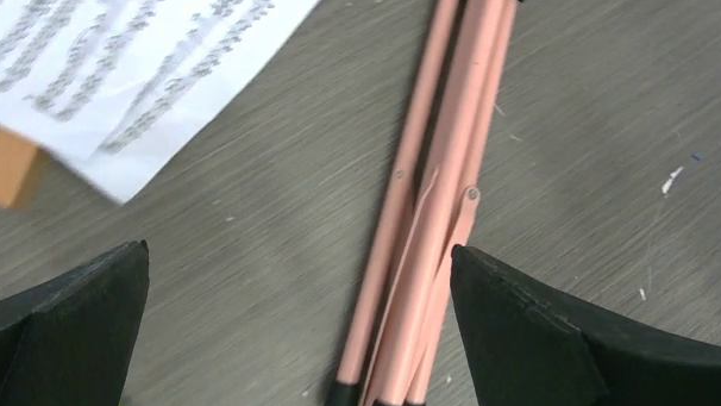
Query: If the legs at [433, 203] and the wooden block at [7, 169] swapped places, which one would move leftward in the picture, the legs at [433, 203] or the wooden block at [7, 169]?
Result: The legs
Query: Keeping the wooden block at [7, 169] visible while masking the legs at [433, 203], from which side of the image should a card slide in: left or right?
Result: Right
Query: If the image gets a direction arrow showing which way the pages at [41, 23] must move to reach the gripper, does it point right or left?
Result: Right
